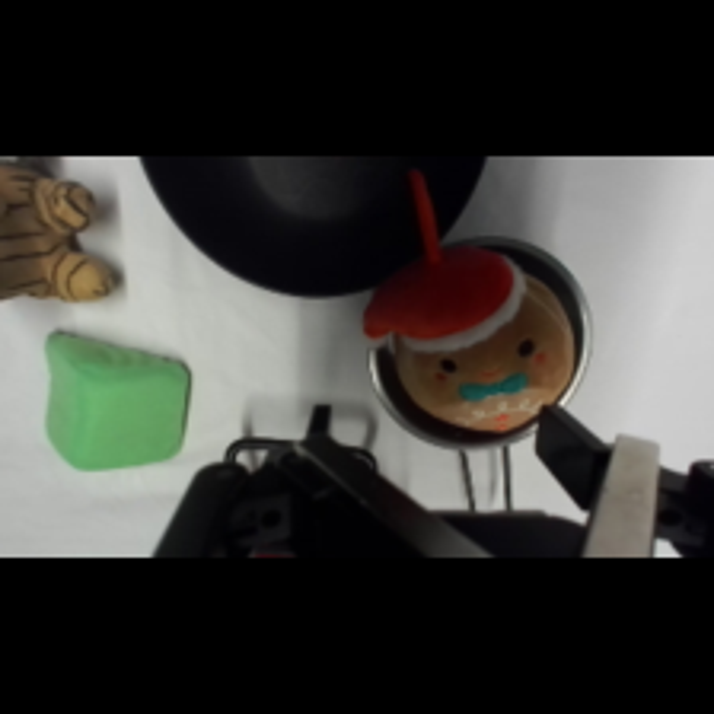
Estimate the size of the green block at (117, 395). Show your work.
Real size: about 8.3 cm
Endpoints: (117, 345), (117, 466)
Apparent size = 466 - 345 = 121 px
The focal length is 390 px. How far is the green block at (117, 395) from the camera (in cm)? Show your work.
Depth = focal length * real size / apparent size = 390 * 8.3 / 121 = 26.8 cm
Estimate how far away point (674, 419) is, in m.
0.289
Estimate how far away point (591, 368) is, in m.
0.278
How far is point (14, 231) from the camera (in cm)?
22.1
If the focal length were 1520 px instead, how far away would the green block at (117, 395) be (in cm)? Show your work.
Depth = focal length * real size / apparent size = 1520 * 8.3 / 121 = 104.3 cm
